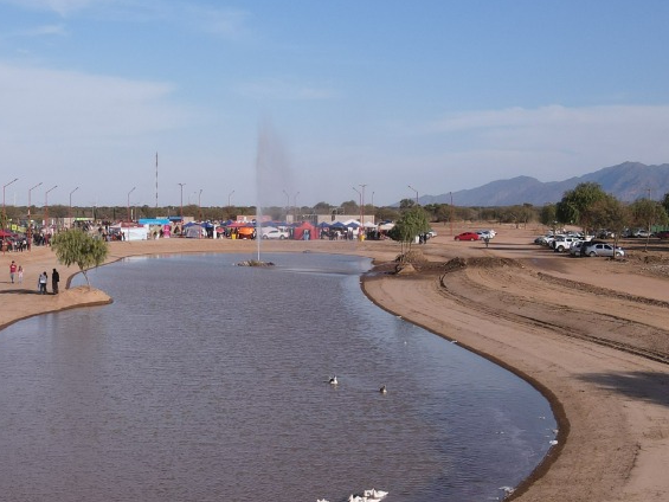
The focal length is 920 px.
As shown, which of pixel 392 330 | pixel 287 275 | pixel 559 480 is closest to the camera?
pixel 559 480

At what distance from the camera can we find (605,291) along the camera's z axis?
49.2 m

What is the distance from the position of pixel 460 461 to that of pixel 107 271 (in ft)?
197

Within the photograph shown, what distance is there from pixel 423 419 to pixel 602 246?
179ft

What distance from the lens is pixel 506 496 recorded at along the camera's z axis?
17733mm

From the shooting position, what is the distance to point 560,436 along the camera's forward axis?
73.6 ft

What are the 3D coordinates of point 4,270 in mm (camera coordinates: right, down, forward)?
(-23647, 1396, 63446)

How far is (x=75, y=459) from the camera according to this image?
19307 millimetres

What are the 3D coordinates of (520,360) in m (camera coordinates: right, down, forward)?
(6.33, 3.81, 32.85)

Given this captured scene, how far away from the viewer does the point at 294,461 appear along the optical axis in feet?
64.9

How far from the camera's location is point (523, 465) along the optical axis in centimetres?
2020

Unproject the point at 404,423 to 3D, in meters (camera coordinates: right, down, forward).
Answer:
(1.74, 4.43, 23.95)

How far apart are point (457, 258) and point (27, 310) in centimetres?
3459

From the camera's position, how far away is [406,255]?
78.2 metres

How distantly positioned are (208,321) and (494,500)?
91.5 feet

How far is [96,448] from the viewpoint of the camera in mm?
20373

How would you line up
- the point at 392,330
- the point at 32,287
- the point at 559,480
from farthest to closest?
the point at 32,287
the point at 392,330
the point at 559,480

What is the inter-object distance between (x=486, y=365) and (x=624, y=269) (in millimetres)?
33868

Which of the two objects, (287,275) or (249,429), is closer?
(249,429)

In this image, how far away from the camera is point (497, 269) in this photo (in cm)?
6185

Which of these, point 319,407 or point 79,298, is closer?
point 319,407

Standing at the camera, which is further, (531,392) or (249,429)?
(531,392)

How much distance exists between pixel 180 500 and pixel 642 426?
35.7 feet
